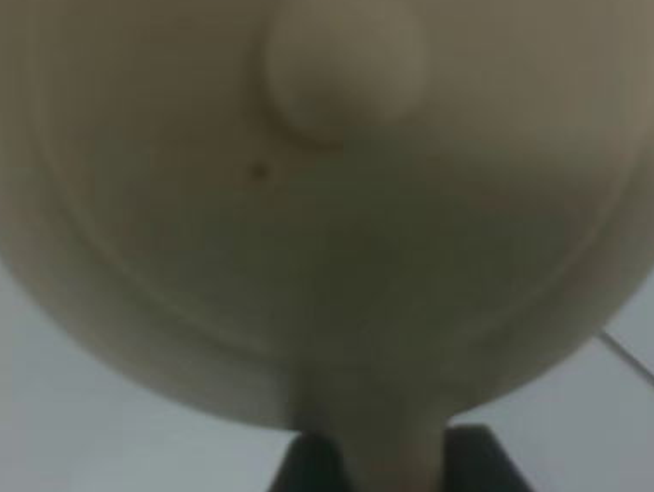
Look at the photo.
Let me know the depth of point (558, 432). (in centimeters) 32.3
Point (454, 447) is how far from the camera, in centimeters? 11.3
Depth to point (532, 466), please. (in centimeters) 32.9
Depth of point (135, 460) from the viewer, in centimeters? 35.3
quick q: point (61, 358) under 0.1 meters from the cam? No
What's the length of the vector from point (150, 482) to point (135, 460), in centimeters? 2.0
